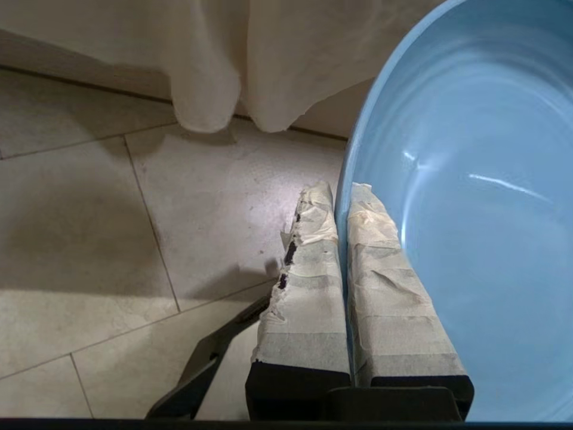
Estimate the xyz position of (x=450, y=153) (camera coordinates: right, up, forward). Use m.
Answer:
(0.069, 0.026, 0.159)

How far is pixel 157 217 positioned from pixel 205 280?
13.8 centimetres

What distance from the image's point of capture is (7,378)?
60.9 centimetres

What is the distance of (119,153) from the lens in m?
0.66

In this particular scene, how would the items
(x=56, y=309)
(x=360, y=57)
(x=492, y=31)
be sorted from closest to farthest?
(x=492, y=31), (x=360, y=57), (x=56, y=309)

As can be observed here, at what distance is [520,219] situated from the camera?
0.17 meters

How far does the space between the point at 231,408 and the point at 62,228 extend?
1.294ft

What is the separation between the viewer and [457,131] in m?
0.16

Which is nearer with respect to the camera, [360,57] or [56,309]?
[360,57]

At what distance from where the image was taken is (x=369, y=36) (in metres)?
0.36

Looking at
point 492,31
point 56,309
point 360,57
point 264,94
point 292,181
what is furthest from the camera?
point 292,181

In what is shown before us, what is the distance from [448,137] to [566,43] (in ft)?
0.21

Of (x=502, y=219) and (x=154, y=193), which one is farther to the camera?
(x=154, y=193)

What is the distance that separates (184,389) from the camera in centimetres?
47.3

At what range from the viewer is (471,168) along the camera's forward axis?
0.16 meters

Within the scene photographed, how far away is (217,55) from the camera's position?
366 mm

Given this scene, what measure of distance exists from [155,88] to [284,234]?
337 mm

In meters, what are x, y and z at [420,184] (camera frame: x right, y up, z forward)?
(0.055, 0.013, 0.156)

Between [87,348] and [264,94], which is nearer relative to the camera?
[264,94]

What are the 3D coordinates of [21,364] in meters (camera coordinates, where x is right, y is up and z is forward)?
(-0.409, -0.231, 0.614)

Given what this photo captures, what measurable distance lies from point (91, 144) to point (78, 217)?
0.12m

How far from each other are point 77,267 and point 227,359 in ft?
1.05

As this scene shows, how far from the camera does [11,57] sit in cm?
56.0
